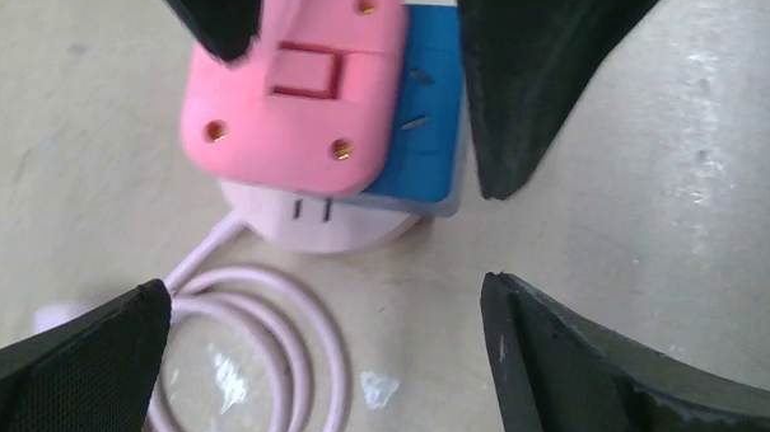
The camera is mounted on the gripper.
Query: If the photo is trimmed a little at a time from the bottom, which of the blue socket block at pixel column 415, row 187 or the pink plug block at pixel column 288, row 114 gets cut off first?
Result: the blue socket block
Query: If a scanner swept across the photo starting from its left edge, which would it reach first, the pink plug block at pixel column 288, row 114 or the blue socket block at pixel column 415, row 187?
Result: the pink plug block
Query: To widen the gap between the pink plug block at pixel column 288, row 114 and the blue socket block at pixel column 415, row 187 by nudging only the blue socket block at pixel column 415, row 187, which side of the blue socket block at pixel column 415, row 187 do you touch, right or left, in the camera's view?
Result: left
